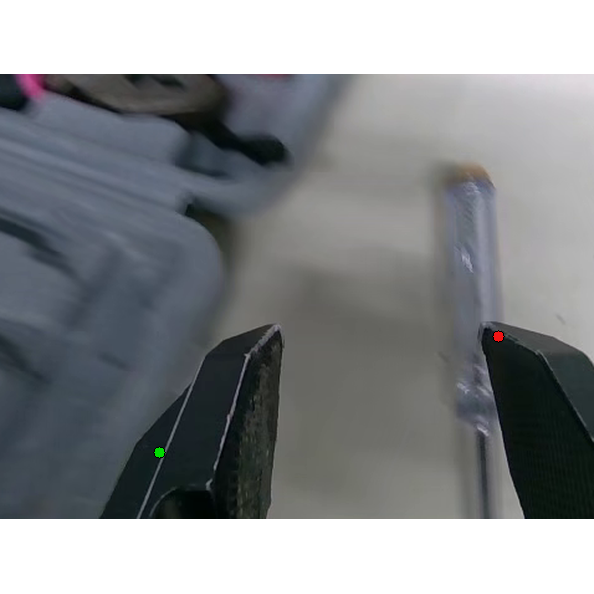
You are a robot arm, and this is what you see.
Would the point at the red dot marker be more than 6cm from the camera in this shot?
Yes.
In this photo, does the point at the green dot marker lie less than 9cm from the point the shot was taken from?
Yes.
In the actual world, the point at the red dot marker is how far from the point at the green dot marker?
About 6.9cm.
